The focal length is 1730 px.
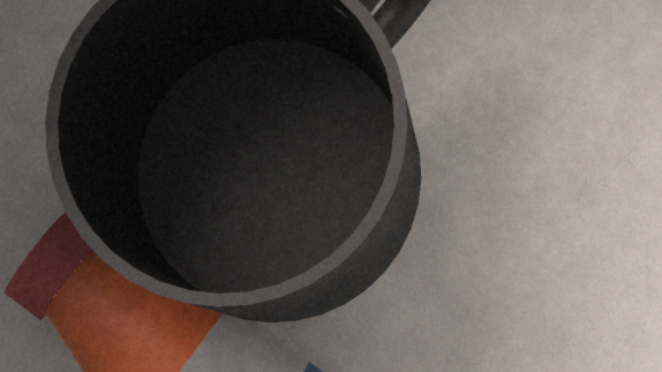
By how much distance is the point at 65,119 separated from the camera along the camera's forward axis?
40.8 centimetres

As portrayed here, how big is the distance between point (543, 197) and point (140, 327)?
14.0 centimetres

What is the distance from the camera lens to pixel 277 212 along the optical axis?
0.492 m

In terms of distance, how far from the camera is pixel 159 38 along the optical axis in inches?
17.83

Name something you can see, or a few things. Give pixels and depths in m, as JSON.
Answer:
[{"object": "mug", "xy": [246, 126], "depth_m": 0.495}]

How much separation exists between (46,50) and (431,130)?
0.123 m

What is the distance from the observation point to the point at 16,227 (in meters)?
0.530

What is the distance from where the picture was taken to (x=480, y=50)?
21.65 inches

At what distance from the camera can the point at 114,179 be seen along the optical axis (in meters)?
0.463

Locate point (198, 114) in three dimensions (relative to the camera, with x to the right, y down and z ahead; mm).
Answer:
(-38, -21, 497)

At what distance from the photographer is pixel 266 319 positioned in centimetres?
47.2

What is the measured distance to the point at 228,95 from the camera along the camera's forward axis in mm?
497

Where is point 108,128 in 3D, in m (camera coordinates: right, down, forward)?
(-0.058, -0.015, 0.455)

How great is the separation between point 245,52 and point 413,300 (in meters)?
0.099
